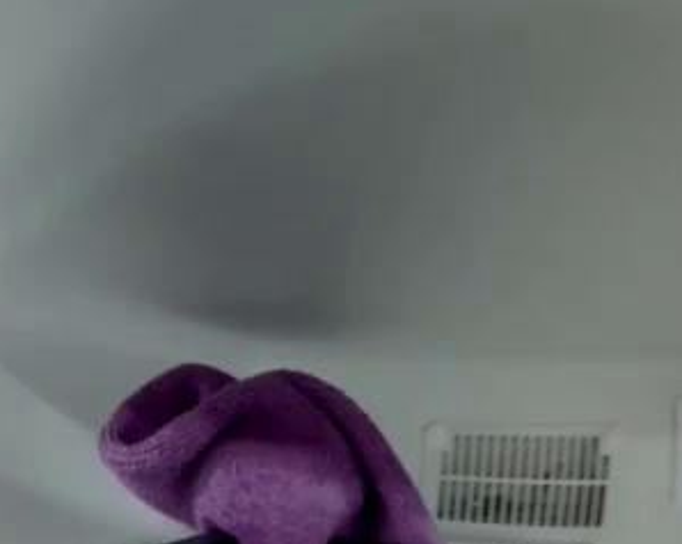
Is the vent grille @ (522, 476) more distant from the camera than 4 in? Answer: yes
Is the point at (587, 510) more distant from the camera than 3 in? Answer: yes
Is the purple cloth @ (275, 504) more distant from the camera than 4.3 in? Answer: no
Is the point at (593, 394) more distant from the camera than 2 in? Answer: yes
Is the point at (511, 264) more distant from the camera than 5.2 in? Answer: yes
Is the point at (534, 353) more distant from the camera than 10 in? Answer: no
